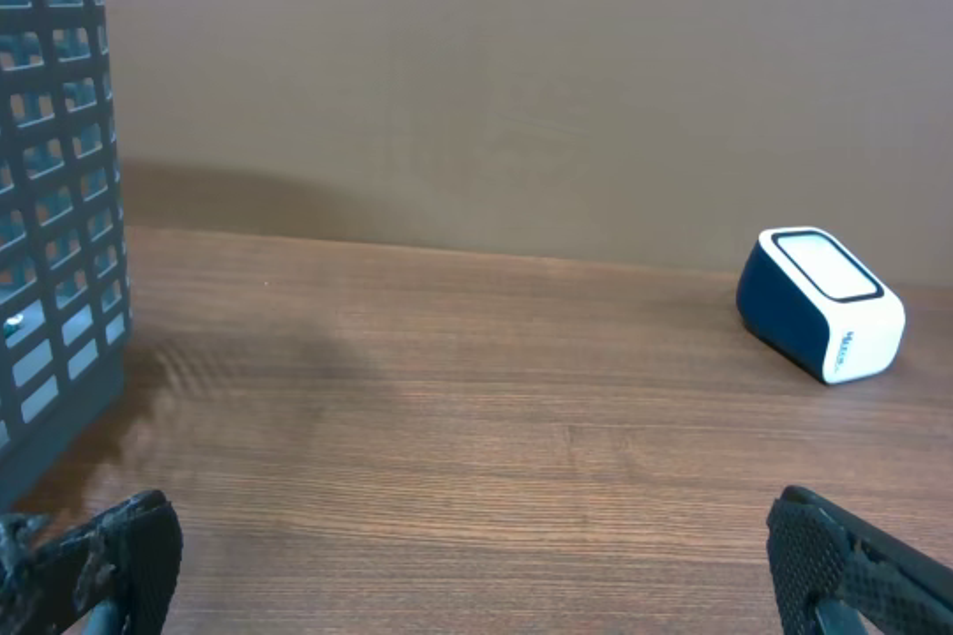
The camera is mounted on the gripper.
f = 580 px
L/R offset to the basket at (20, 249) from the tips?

Roughly 207 mm to the left.

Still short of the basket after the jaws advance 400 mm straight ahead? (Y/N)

N

